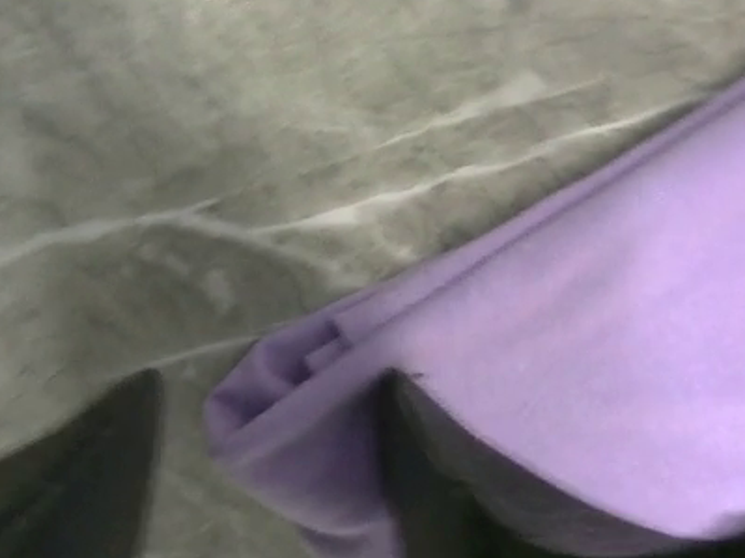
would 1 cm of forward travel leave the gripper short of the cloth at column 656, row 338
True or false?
true
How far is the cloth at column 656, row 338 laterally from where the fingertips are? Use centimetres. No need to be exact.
Roughly 9 cm right for the cloth at column 656, row 338.
